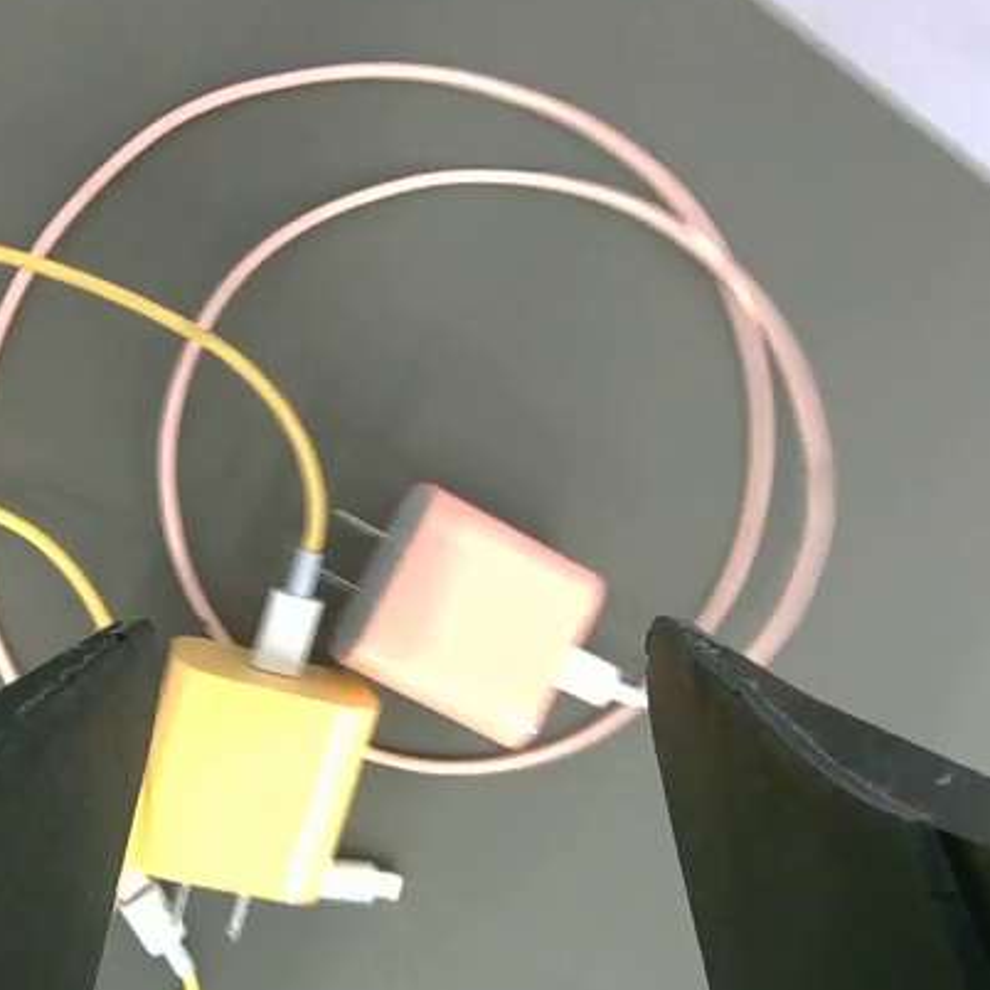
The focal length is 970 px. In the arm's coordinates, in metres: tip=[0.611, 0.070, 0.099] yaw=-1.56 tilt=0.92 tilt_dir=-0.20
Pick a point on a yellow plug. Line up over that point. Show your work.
Yellow plug: at (257, 752)
Spot straight below the gripper: (332, 615)
Gap right in the picture ~ -0.018 m
Gap up in the picture ~ -0.025 m
Picture right, in the arm's axes = (cos(yaw), sin(yaw)) = (cos(-1.56), sin(-1.56)) = (0.011, -1.000)
Picture up, in the arm's axes = (-sin(yaw), cos(yaw)) = (1.000, 0.011)
Move = gap right * picture right + gap up * picture up = -0.018 * (0.011, -1.000) + (-0.025) * (1.000, 0.011) = (-0.025, 0.018) m
Goal = tip + move = (0.611, 0.070) + (-0.025, 0.018) = (0.586, 0.088) m
Length of the move = sqrt((-0.025)**2 + 0.018**2) = 0.031 m
Lined up to begin with (within 0.02 m)? 0.031 >= 0.02, so no
